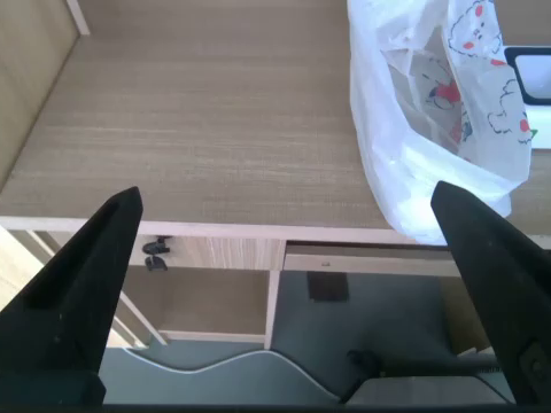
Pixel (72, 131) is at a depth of 44.4 centimetres.
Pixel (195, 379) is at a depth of 93.4 centimetres.
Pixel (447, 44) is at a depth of 47.0 centimetres.
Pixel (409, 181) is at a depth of 33.6 centimetres.
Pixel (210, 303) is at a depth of 93.2 centimetres.
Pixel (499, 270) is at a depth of 9.7 centimetres.
